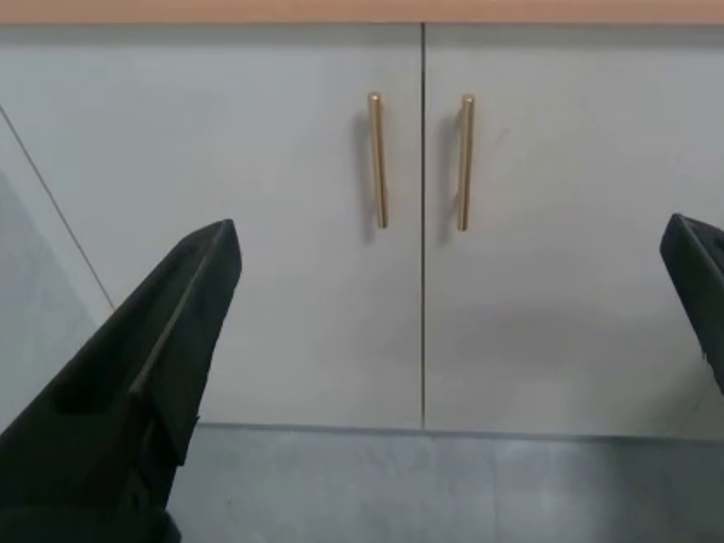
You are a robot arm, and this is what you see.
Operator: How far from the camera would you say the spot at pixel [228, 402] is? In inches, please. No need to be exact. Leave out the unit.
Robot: 34
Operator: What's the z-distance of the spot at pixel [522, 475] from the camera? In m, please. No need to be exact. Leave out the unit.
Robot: 0.93
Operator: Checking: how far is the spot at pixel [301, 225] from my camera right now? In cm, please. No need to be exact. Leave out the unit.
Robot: 59
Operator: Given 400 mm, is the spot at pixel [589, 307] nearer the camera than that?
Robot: No
